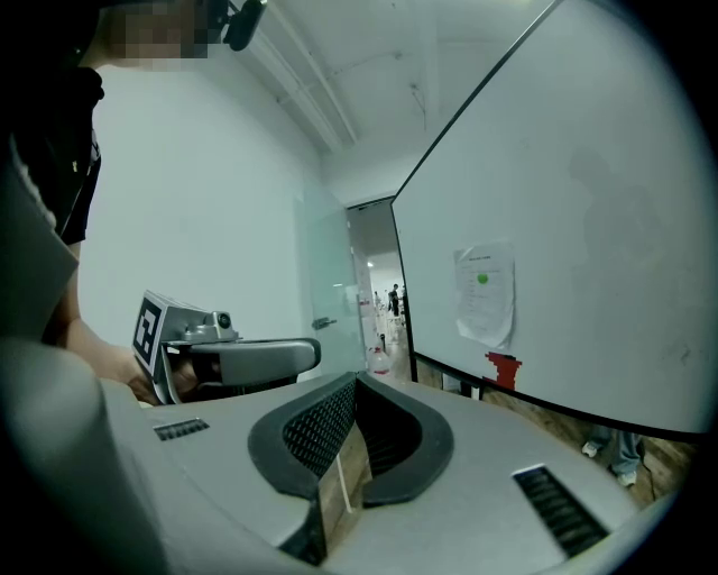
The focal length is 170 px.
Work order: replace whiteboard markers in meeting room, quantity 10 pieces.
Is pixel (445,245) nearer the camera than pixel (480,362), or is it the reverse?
pixel (480,362)
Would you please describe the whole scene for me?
This is a wide, fisheye view of an indoor room with white walls, with grey and black gripper parts in the foreground. A person in dark clothing is on the left near a device with a black-and-white marker, and a large whiteboard with a paper on it fills the right side. Between them, an open doorway leads to another area where people can be seen far away.
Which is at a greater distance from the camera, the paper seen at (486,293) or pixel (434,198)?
pixel (434,198)
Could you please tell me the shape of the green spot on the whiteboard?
The green spot is roughly round.
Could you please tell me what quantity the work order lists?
10 pieces
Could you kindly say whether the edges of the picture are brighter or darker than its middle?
The edges are darker, with black corners around the rounded view.
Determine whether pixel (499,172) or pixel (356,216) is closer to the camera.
pixel (499,172)
